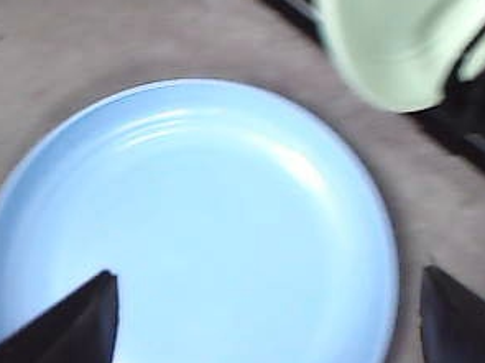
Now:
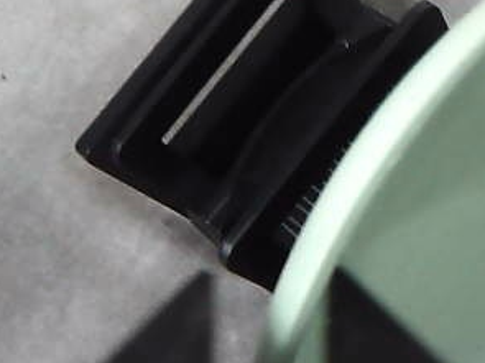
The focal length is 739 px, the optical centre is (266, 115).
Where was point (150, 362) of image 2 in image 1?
on the gripper
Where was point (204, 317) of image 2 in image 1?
on the gripper
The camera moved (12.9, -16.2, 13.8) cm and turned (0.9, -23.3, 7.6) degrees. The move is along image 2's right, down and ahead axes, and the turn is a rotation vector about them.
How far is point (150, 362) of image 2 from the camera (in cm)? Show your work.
Same point in image 1: it moves with the camera, so can't triangulate
Estimated depth ≈ 8.9 cm
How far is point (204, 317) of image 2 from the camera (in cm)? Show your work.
Same point in image 1: it moves with the camera, so can't triangulate
Estimated depth ≈ 10.4 cm
